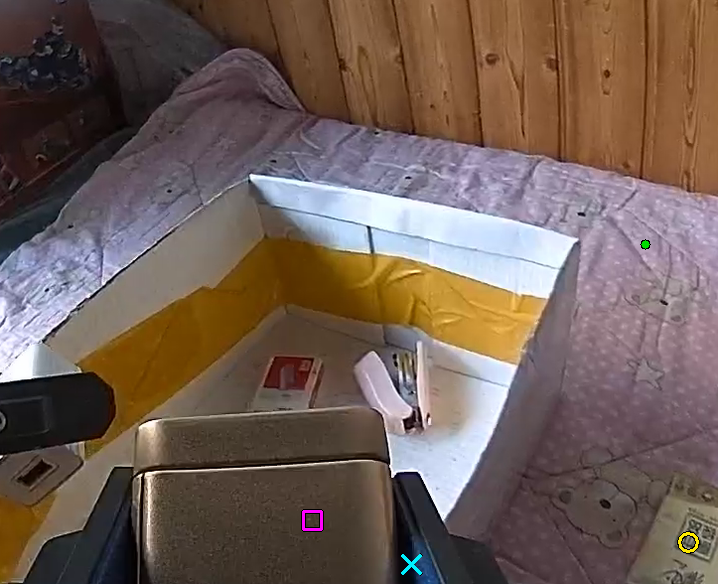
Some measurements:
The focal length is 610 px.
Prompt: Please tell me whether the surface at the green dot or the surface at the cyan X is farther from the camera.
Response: The surface at the green dot.

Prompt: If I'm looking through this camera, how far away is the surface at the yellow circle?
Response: ~255 millimeters.

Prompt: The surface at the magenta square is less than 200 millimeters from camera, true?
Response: Yes.

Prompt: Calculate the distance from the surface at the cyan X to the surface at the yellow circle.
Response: ~238 millimeters.

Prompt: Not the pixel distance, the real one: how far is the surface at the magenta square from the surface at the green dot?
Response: ~471 millimeters.

